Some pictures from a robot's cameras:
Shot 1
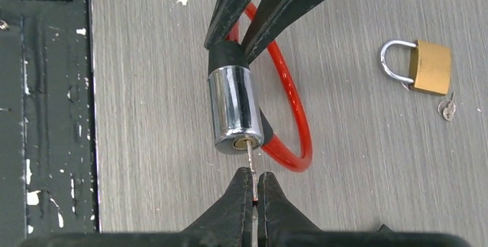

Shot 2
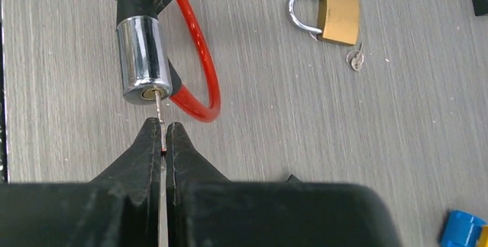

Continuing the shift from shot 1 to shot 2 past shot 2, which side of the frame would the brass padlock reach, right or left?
left
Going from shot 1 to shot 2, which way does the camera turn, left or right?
right
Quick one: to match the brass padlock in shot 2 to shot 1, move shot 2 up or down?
down
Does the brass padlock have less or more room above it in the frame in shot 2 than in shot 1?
less
